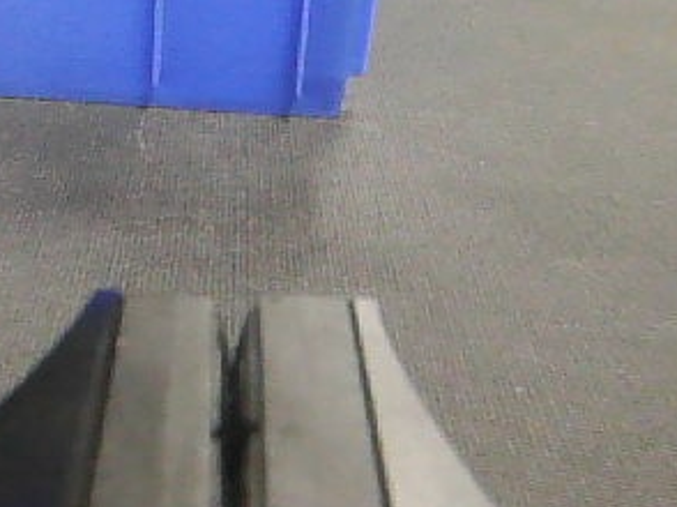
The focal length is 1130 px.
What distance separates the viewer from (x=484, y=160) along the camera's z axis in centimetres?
52.6

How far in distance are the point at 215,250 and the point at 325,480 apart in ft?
1.098

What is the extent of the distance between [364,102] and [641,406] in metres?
0.240

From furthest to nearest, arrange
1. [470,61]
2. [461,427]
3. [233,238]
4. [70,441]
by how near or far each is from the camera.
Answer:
[470,61]
[233,238]
[461,427]
[70,441]

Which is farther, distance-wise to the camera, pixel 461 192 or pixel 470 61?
pixel 470 61

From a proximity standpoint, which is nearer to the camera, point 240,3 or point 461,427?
point 461,427

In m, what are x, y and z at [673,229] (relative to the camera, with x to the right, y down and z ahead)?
(0.137, -0.011, 0.492)

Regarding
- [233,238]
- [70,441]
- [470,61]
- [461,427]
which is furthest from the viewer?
[470,61]

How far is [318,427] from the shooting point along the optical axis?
10.0cm

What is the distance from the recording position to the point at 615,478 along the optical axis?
345 millimetres

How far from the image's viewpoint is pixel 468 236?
461 millimetres

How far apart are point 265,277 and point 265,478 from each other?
32.2 centimetres

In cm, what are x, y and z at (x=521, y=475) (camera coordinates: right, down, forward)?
(5.1, 6.2, 33.9)

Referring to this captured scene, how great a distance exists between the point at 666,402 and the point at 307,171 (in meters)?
0.178

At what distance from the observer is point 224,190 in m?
0.465

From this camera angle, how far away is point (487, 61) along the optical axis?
0.648 m

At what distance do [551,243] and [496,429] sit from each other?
13.0cm

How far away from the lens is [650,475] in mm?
348

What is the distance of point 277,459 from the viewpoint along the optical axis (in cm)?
9.5

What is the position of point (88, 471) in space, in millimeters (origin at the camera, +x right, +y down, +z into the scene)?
(-19, 17, 88)

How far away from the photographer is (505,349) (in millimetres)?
393

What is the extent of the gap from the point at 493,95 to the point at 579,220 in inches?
5.28

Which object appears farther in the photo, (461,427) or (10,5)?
(10,5)
